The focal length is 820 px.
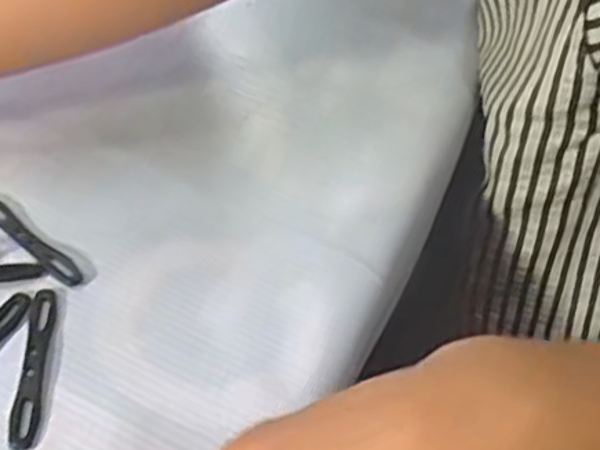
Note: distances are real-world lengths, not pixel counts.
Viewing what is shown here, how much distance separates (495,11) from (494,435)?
0.28 meters

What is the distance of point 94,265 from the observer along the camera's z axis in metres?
0.34

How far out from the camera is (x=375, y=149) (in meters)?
0.41

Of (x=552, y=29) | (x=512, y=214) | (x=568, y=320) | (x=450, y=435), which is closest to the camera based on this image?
(x=450, y=435)

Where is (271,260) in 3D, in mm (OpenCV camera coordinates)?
(-13, 15, 355)

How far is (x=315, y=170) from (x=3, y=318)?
0.16 m

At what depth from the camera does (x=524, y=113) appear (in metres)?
0.39

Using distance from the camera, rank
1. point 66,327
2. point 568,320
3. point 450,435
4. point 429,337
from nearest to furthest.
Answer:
point 450,435 < point 66,327 < point 568,320 < point 429,337

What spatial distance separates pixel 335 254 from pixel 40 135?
156 mm

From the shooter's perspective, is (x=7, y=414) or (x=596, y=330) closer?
(x=7, y=414)

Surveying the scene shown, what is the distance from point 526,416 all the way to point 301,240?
17.8 centimetres

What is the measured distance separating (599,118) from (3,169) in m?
0.27

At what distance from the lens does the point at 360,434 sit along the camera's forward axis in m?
0.20

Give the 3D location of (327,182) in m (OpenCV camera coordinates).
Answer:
(0.013, -0.020, 0.389)

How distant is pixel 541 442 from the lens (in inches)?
7.73

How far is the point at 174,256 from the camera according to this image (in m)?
0.35

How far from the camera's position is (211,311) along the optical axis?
0.34m

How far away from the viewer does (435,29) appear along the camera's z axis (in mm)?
487

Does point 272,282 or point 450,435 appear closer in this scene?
point 450,435

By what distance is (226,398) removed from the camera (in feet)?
1.00

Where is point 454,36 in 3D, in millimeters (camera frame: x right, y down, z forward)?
(90, -110, 482)

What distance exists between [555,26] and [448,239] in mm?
177

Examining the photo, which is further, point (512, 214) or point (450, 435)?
point (512, 214)
